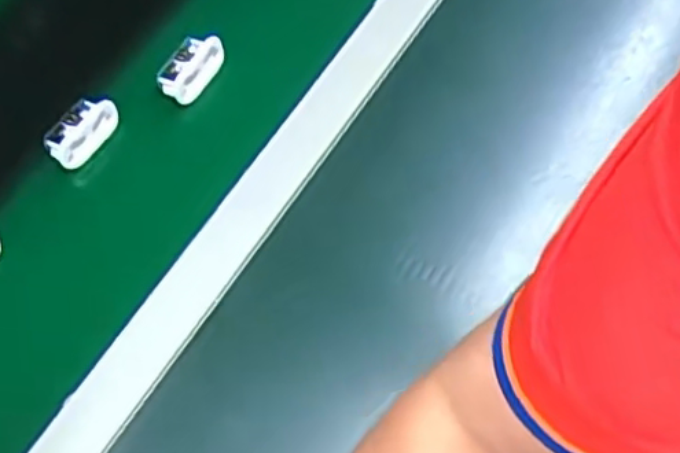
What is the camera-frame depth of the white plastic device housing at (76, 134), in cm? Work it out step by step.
Opposite edges: (111, 99), (55, 160)
Actual size across the line of sight ≈ 6.1 cm
Size in the image = √((111 − 55)² + (160 − 99)²) = 83 px
Focal length ≈ 810 px
Distance = focal length × actual size ÷ size in the image = 810 × 6.1 ÷ 83 = 59.5 cm
